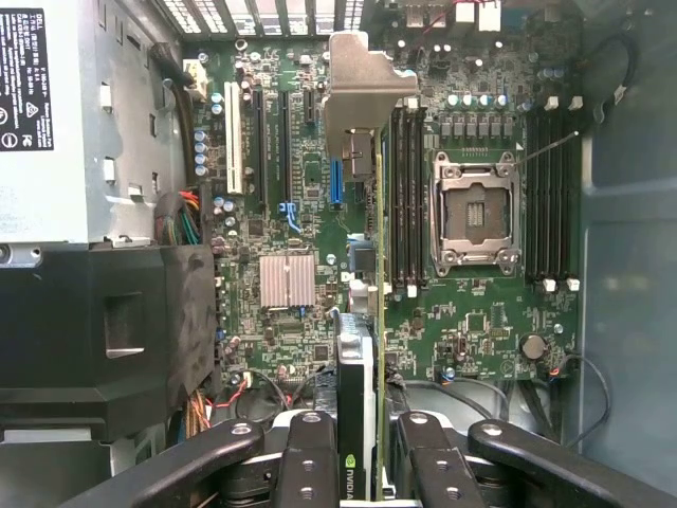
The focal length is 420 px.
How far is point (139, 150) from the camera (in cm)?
25.6
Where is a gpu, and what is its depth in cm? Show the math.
Pixel: (359, 382)
Opposite edges: (336, 407), (374, 405)
Size in pixels = √((374 − 336)² + (407 − 405)²) = 38 px
True size ≈ 1.1 cm
Depth = focal length × true size ÷ size in pixels = 420 × 1.1 ÷ 38 = 12.2 cm
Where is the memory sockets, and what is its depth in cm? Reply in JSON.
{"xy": [407, 191], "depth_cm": 34.2}
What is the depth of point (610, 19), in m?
0.293
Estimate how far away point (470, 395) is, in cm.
36.4
